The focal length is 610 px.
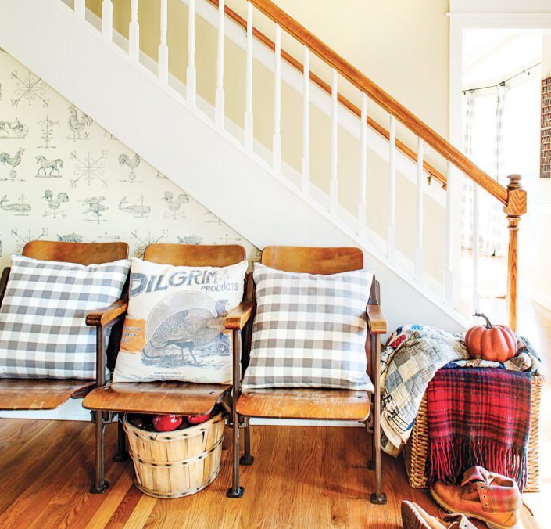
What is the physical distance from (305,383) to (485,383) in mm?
678

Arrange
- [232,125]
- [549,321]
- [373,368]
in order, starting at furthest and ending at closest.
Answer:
[549,321] > [232,125] > [373,368]

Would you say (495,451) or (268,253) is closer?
(495,451)

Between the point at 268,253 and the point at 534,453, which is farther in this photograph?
the point at 268,253

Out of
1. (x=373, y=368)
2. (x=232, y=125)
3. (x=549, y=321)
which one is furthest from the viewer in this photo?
(x=549, y=321)

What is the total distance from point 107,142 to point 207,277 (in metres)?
0.83

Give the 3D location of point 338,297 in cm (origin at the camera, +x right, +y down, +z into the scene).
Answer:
(26, 13, 247)

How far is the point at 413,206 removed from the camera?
164 inches

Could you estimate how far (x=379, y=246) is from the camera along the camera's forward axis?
3784mm

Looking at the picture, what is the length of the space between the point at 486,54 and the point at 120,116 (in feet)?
18.0

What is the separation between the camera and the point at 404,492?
233 cm

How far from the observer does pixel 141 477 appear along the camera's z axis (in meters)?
2.31

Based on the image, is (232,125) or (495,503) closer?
(495,503)

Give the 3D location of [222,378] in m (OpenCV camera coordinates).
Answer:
(-0.21, 0.45, 2.40)

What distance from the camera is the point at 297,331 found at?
2.40 meters

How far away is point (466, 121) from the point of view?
897 cm

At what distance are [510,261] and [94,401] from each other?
1809 millimetres

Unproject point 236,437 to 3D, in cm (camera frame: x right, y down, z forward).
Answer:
(-15, 65, 229)

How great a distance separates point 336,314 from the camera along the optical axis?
2.43 meters

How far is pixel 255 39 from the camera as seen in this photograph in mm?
3909

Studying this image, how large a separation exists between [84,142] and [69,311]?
823mm

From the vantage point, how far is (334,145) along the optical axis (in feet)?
8.96

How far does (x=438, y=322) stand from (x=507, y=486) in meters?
0.82
